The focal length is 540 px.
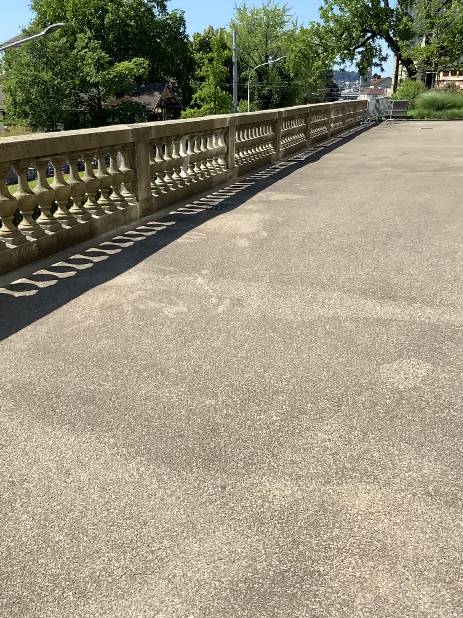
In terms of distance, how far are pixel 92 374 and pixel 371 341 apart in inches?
67.3

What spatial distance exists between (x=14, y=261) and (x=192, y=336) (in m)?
2.30

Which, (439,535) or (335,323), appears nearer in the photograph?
(439,535)

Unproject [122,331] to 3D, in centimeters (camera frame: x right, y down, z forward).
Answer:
(-71, 15, 350)

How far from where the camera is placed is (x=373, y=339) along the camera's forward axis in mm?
3420

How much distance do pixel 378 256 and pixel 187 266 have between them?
5.80 ft

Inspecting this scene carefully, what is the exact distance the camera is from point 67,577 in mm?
1739

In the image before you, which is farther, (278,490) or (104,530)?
(278,490)

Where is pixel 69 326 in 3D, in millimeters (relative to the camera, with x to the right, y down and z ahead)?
(-1079, 116, 3568)

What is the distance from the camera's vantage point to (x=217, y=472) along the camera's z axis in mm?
2231

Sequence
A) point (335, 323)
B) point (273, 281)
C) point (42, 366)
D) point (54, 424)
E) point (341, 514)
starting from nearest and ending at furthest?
point (341, 514) → point (54, 424) → point (42, 366) → point (335, 323) → point (273, 281)

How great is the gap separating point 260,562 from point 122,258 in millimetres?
3586

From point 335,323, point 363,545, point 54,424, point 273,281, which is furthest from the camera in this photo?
point 273,281

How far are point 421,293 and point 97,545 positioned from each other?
3.09 meters

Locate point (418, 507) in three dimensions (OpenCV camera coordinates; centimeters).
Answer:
(71, 75, 206)

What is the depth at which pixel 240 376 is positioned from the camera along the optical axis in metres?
2.98

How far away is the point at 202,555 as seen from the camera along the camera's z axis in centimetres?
184

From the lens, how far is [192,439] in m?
2.44

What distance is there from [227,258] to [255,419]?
101 inches

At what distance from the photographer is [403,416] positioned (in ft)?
8.60

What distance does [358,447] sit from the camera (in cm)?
240

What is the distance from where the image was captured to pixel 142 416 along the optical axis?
2604 millimetres

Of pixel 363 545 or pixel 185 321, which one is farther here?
pixel 185 321
